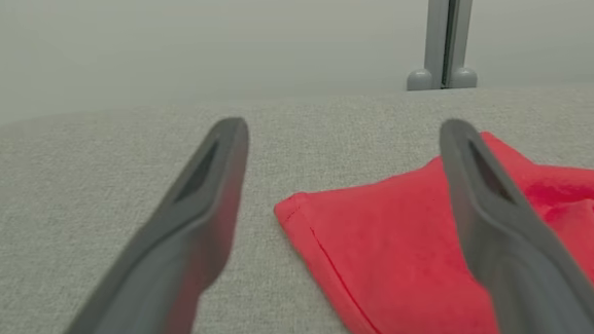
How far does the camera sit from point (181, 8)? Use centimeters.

Approx. 70.8 centimeters

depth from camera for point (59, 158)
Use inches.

Approx. 16.4 inches

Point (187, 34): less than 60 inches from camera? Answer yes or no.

Yes

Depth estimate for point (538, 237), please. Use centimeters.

Approx. 7.4 centimeters

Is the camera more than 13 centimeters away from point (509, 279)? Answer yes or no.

No

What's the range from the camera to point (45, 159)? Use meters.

Approx. 0.416 meters

